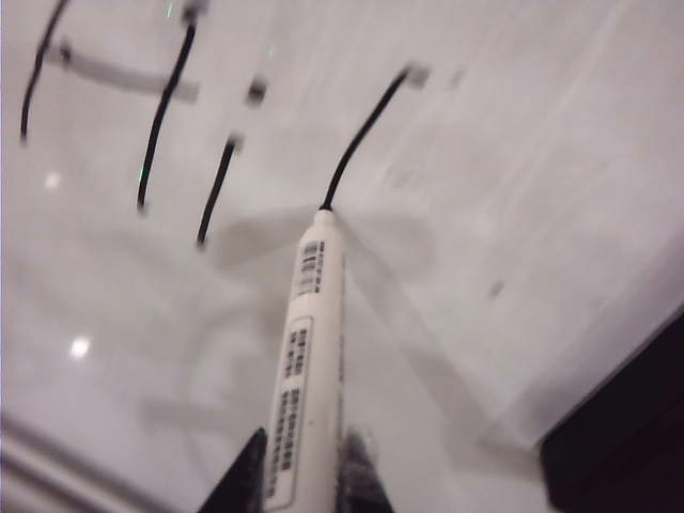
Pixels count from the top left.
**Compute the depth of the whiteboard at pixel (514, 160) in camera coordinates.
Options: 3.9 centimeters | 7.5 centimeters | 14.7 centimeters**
14.7 centimeters

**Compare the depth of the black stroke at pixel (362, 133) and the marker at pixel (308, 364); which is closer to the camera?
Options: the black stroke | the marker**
the marker

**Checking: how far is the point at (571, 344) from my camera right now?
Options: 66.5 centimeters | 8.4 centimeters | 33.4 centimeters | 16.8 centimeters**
16.8 centimeters

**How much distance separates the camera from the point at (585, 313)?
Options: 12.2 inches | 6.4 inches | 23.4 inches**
6.4 inches

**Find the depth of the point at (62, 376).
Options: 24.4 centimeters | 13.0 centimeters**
24.4 centimeters

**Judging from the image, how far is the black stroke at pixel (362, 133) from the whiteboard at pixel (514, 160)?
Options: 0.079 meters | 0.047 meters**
0.047 meters

